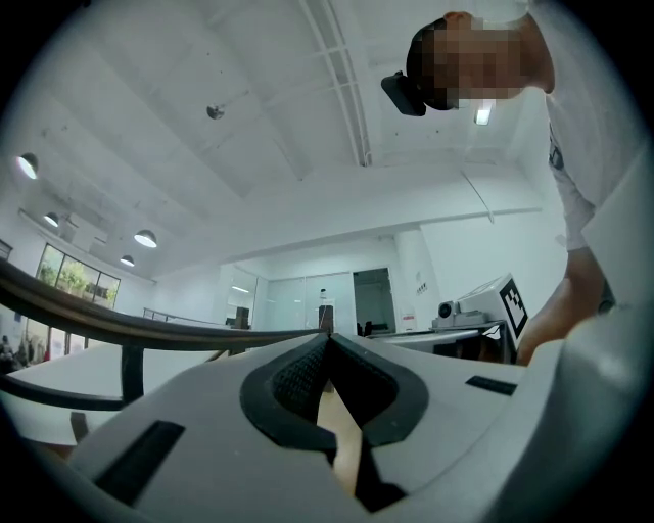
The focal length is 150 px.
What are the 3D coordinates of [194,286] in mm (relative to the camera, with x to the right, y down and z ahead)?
(-3576, 692, 3380)

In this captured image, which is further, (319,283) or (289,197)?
(319,283)

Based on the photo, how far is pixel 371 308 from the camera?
16.557 ft

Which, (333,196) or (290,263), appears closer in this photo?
(333,196)

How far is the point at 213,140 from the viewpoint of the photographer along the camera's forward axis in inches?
80.86

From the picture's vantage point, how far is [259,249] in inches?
103.75

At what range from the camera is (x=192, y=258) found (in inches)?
133.75

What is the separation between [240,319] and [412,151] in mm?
4223

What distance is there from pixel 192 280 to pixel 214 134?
367.2 cm

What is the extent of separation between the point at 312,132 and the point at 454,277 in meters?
3.117

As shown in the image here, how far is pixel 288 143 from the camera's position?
2.387 metres

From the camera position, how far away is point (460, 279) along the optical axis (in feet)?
5.217

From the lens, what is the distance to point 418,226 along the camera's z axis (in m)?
2.006

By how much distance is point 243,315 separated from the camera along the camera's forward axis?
88.29 inches

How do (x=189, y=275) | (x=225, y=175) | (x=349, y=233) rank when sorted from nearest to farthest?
(x=349, y=233)
(x=225, y=175)
(x=189, y=275)

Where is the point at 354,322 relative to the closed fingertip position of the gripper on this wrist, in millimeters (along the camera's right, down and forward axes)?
(597, 1372, 3304)

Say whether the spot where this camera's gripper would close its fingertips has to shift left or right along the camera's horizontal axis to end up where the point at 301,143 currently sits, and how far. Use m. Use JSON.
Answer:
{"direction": "left", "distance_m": 0.480}

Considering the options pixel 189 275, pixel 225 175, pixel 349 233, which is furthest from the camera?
pixel 189 275

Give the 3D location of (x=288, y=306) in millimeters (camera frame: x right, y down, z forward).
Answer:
(-1079, 1273, 4094)

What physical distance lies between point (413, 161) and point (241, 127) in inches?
122.65

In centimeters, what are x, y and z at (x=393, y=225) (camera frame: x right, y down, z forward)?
(92.0, -49.8, 203.3)

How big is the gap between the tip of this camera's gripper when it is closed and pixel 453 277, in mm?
2180

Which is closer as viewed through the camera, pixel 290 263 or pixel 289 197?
pixel 289 197

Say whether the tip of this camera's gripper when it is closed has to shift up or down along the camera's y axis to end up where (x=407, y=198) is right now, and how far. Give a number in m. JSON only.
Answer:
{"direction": "up", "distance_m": 1.006}

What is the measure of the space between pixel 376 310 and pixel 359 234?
3665 millimetres

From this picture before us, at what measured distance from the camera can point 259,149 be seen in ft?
7.955

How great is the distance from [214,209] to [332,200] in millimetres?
3436
